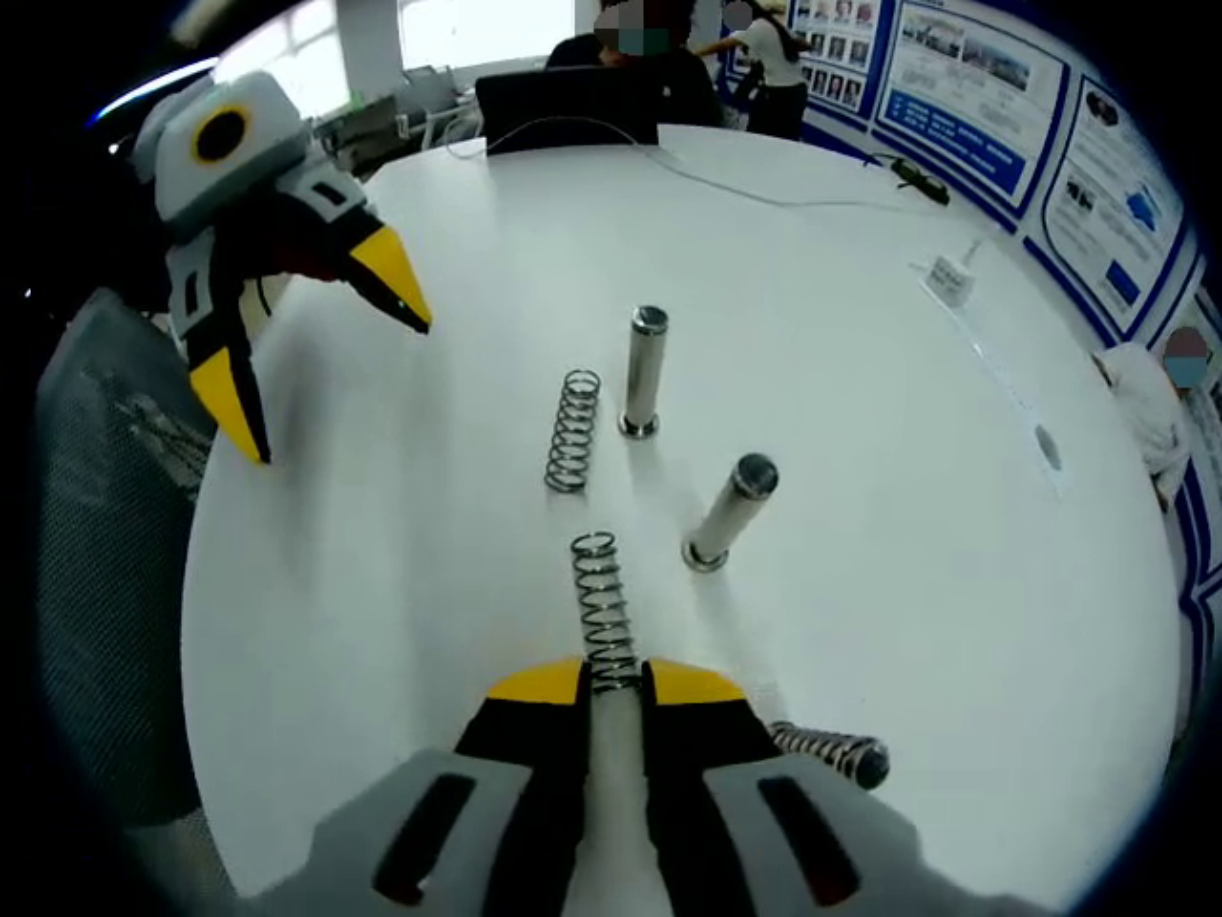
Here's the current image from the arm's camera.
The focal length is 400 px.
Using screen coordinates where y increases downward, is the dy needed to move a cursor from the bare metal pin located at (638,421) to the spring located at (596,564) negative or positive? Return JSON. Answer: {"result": "positive"}
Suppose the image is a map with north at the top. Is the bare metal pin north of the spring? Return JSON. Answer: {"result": "yes"}
